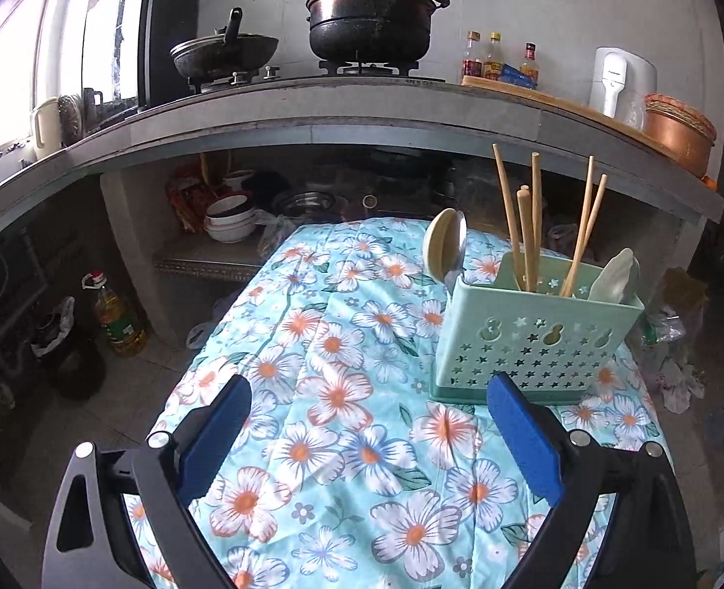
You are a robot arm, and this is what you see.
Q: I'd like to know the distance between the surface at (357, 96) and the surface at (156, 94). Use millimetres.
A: around 782 millimetres
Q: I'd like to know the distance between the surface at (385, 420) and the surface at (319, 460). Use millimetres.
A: around 72 millimetres
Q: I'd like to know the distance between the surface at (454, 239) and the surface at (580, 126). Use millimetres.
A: around 376 millimetres
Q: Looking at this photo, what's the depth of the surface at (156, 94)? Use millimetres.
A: around 643 millimetres
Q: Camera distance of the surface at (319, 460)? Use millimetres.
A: around 220 millimetres
